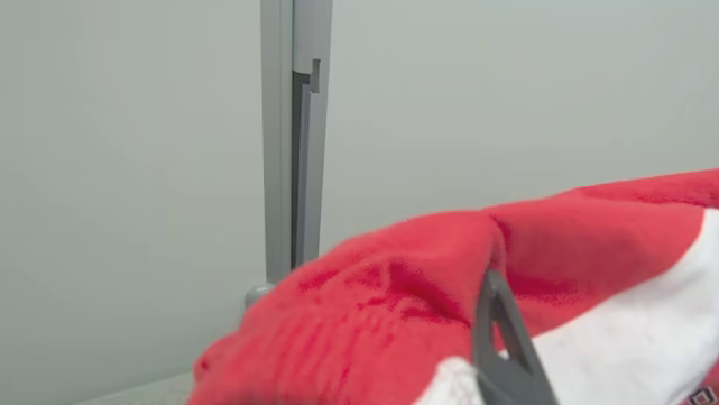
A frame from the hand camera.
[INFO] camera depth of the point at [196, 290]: 65.8 cm
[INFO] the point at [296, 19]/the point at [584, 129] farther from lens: the point at [584, 129]
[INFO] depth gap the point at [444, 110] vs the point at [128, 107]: 11.5 cm
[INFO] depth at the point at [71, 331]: 62.5 cm
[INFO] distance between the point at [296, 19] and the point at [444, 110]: 19.8 cm
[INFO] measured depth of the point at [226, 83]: 57.0 cm
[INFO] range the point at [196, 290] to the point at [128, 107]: 21.4 cm
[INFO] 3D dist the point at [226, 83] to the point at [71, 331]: 30.6 cm
